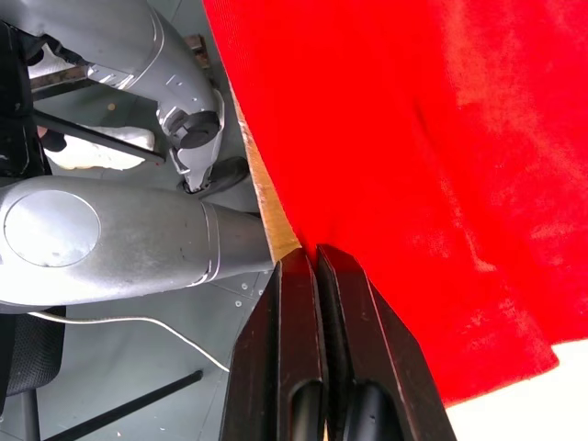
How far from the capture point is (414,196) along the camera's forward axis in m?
0.117

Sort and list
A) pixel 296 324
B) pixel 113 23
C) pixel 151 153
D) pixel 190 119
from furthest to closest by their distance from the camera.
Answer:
pixel 151 153
pixel 190 119
pixel 113 23
pixel 296 324

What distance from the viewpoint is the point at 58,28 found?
1.024 ft

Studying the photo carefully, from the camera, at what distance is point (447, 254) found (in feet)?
0.377

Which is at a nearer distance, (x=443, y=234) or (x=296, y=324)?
(x=296, y=324)

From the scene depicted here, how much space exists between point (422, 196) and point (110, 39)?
14.46 inches

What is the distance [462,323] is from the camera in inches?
4.53

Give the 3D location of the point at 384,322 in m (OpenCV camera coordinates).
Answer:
(0.017, 0.019, 0.067)

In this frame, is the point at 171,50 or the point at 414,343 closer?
the point at 414,343

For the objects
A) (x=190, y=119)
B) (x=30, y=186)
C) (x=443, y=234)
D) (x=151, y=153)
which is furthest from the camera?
(x=151, y=153)

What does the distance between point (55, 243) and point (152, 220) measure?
74mm

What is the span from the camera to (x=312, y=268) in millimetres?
89

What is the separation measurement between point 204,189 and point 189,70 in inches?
15.45

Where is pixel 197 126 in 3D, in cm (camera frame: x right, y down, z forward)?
(-15.0, -14.3, 56.2)

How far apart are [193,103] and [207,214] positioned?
23.0cm

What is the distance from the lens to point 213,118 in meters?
0.578

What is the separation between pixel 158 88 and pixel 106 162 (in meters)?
0.527

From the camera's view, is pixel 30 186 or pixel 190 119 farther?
pixel 190 119

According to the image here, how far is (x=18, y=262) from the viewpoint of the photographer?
225 mm

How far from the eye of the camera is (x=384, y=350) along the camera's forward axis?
6.2cm

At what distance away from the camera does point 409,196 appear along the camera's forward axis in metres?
0.117

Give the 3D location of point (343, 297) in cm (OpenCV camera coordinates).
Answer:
(0.9, 1.5, 7.0)
